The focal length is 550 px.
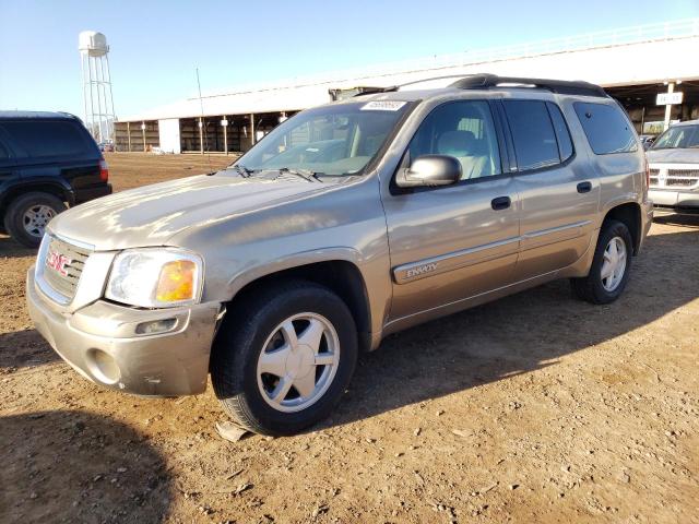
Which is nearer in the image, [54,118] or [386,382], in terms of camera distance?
[386,382]

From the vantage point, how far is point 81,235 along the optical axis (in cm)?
284

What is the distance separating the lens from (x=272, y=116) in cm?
5288

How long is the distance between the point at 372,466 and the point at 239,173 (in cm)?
225

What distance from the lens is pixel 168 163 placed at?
35.1 m

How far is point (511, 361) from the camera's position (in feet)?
12.7

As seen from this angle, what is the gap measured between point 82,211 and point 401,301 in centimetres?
197

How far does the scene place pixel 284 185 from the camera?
326cm

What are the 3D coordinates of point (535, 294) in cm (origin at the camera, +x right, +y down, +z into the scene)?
(185, 32, 546)

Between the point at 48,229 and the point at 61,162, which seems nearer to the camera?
the point at 48,229

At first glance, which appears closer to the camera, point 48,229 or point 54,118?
point 48,229

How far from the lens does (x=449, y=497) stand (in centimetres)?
246

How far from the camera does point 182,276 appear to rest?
2.50 metres

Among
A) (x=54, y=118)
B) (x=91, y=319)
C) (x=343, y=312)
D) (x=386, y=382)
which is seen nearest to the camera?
(x=91, y=319)

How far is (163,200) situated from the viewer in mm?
3166

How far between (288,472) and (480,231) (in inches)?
76.4

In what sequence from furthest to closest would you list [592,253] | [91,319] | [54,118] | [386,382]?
1. [54,118]
2. [592,253]
3. [386,382]
4. [91,319]

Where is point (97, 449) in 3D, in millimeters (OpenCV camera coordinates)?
(-1296, 964, 2828)

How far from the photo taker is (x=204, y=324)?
252 cm

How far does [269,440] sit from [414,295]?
1.20m

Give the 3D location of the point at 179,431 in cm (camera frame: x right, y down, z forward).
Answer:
(-93, 93, 300)

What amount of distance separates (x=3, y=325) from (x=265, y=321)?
10.3ft

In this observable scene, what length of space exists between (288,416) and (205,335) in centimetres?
70
